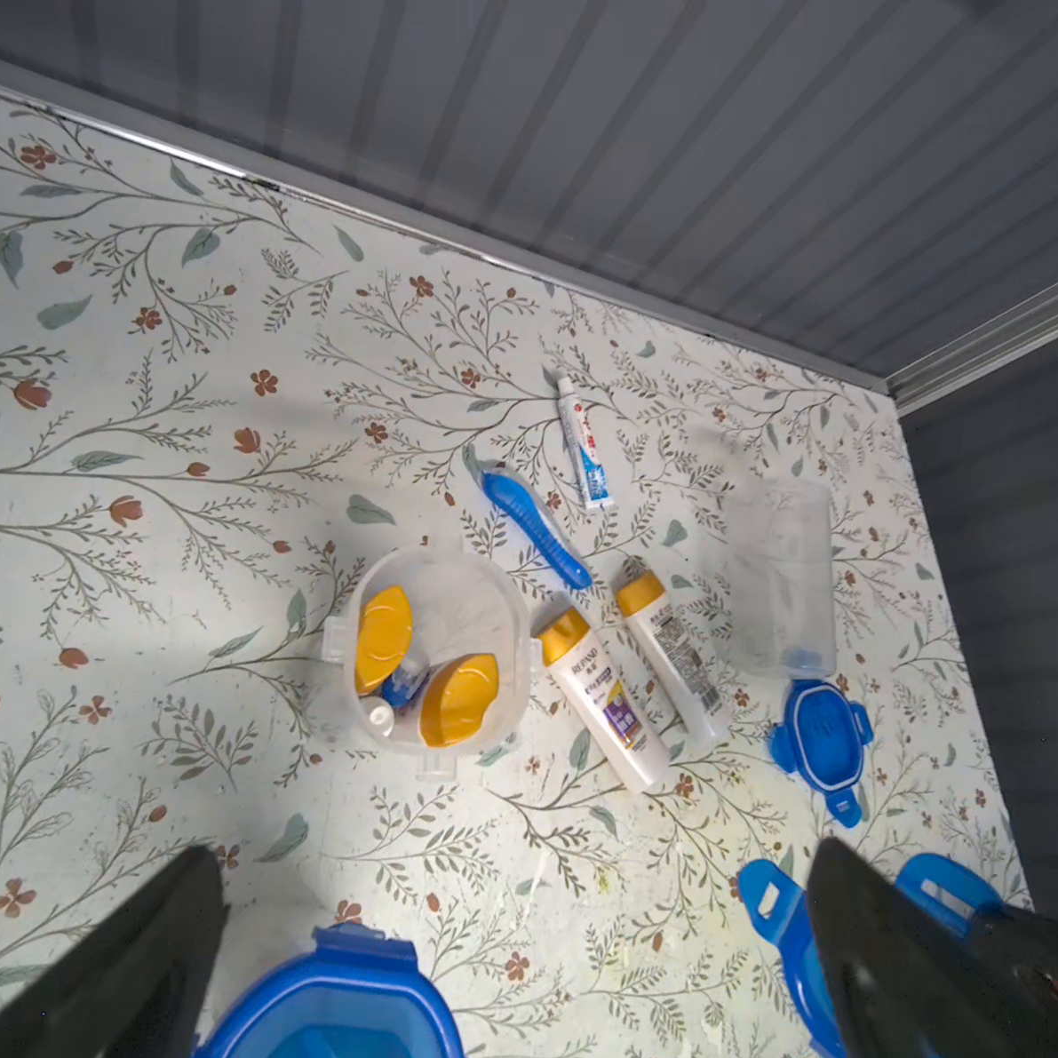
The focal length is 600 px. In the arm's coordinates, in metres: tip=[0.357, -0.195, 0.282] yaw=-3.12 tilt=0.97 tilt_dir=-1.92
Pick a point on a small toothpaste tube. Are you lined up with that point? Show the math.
Small toothpaste tube: pixel (582, 445)
Where the gripper would land if it went straight down: (272, 826)
Offset right in the image: about 0.187 m
Offset up in the image: about 0.247 m
Image right, in the arm's axes = (cos(yaw), sin(yaw)) = (cos(-3.12), sin(-3.12)) = (-1.000, -0.022)
Image up, in the arm's axes = (-sin(yaw), cos(yaw)) = (0.022, -1.000)
Move = offset right * image right + offset up * image up = 0.187 * (-1.000, -0.022) + 0.247 * (0.022, -1.000) = (-0.182, -0.251) m
New position = tip + move = (0.357, -0.195) + (-0.182, -0.251) = (0.175, -0.446) m
Length of the move = sqrt((-0.182)^2 + (-0.251)^2) = 0.310 m
Lined up (within 0.02 m)? 0.310 >= 0.02, so no
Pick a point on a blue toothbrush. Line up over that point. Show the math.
Blue toothbrush: pixel (536, 533)
Where the gripper would land if it went straight down: (272, 826)
Offset right in the image: about 0.148 m
Offset up in the image: about 0.173 m
Image right, in the arm's axes = (cos(yaw), sin(yaw)) = (cos(-3.12), sin(-3.12)) = (-1.000, -0.022)
Image up, in the arm's axes = (-sin(yaw), cos(yaw)) = (0.022, -1.000)
Move = offset right * image right + offset up * image up = 0.148 * (-1.000, -0.022) + 0.173 * (0.022, -1.000) = (-0.144, -0.176) m
New position = tip + move = (0.357, -0.195) + (-0.144, -0.176) = (0.213, -0.371) m
Length of the move = sqrt((-0.144)^2 + (-0.176)^2) = 0.227 m
Lined up already (within 0.02 m)? 0.227 >= 0.02, so no
